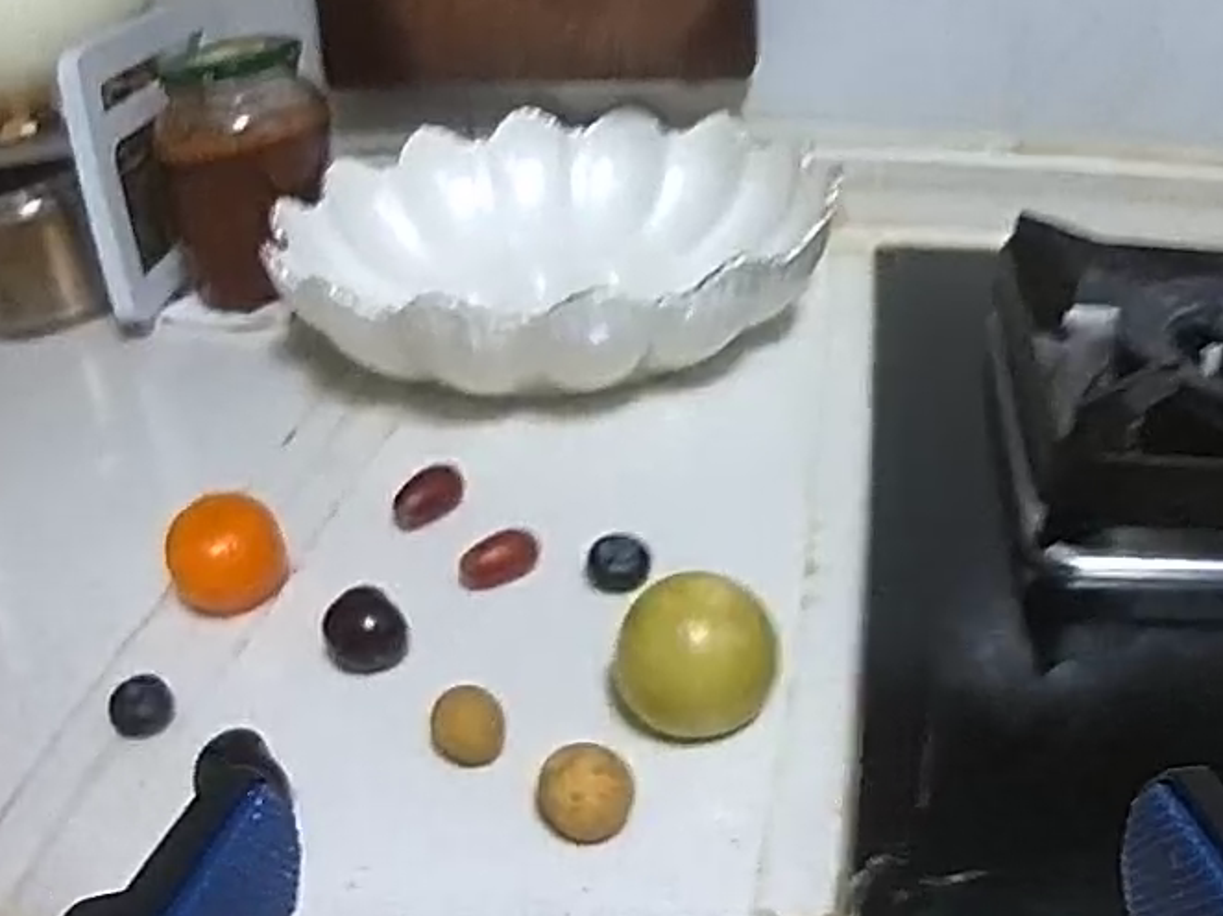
The true width of the yellow-green round fruit at (699, 643) is 1.8 in.
The white scalloped ceramic bowl at (534, 259) is at a depth of 24.7 in.
The distance from the yellow-green round fruit at (699, 643) to the white scalloped ceramic bowl at (534, 259) is 14.4 in.
